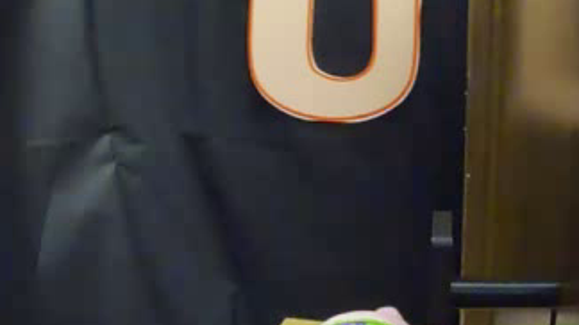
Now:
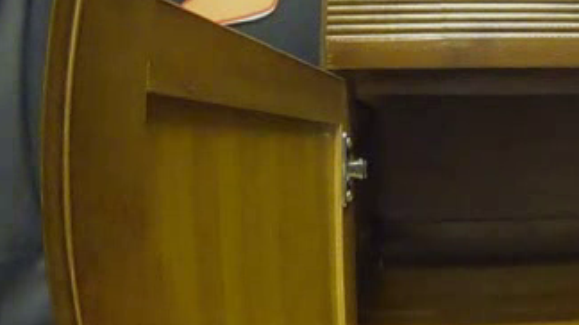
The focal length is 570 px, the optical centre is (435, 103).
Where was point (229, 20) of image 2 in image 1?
out of view
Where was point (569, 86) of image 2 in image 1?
out of view
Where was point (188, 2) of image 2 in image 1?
out of view
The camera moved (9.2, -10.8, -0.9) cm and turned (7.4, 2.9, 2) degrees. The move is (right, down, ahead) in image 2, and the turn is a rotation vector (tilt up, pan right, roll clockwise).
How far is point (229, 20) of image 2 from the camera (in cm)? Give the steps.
In image 1: out of view, so can't triangulate
Depth: about 92.8 cm
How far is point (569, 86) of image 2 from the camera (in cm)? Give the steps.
In image 1: out of view, so can't triangulate
Depth: about 41.0 cm
